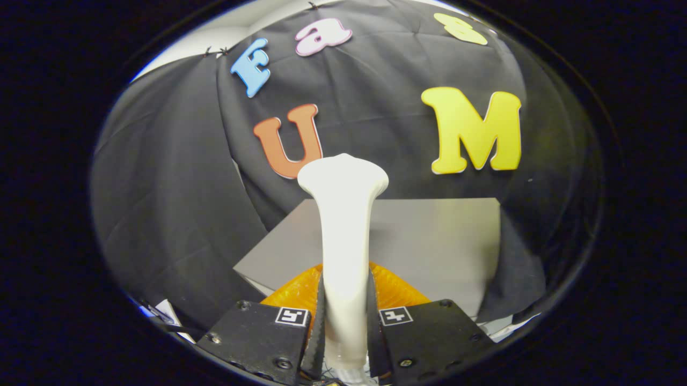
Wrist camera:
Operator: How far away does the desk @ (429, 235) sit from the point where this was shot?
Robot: About 0.226 metres.
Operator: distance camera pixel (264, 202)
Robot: About 0.670 metres.
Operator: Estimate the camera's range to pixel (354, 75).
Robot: About 0.343 metres.
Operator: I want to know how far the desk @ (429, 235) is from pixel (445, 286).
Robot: About 0.097 metres.
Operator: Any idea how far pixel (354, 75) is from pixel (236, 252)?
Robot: About 0.855 metres.
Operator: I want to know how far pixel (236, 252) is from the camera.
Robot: About 0.597 metres.
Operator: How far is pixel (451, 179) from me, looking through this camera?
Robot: About 0.440 metres.
